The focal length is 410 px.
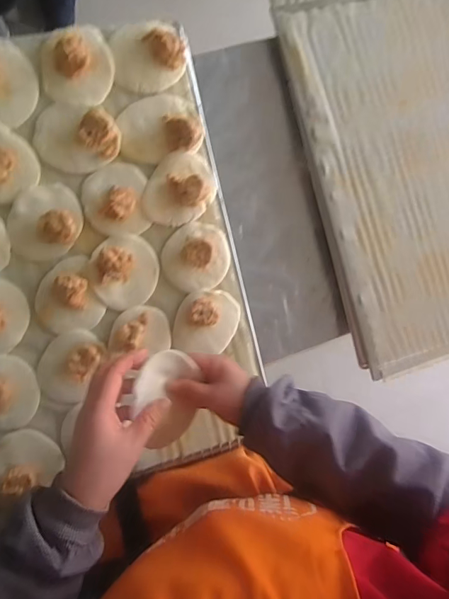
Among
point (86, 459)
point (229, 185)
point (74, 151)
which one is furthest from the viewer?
point (229, 185)

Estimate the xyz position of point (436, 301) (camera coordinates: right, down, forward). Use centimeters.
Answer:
(35.0, 0.3, 67.2)

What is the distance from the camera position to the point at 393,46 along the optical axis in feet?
2.129

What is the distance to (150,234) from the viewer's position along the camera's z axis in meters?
0.561

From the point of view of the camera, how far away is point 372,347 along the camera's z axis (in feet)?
2.147

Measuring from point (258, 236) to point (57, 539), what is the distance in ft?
1.550

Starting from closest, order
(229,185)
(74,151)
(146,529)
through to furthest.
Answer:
(146,529)
(74,151)
(229,185)

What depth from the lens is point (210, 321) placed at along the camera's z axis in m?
0.550

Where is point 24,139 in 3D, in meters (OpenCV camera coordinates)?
(-0.257, -0.206, 0.524)

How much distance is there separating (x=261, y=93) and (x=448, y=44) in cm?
32.5

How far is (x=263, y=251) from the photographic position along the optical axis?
65.1 centimetres

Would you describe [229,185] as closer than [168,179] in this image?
No

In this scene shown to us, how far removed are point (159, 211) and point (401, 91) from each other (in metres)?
0.441

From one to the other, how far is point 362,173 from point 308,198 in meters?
0.091

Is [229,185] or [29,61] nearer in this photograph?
[29,61]

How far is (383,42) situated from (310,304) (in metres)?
0.432

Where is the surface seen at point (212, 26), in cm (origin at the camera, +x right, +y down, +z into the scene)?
(-4.9, -108.5, 161.8)

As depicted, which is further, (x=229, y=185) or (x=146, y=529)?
(x=229, y=185)

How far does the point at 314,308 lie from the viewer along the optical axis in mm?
673

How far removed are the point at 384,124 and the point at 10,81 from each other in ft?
1.780

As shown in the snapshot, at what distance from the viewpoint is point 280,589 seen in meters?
0.251

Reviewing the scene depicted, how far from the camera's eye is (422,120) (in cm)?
66.1

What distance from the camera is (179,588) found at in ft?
0.886
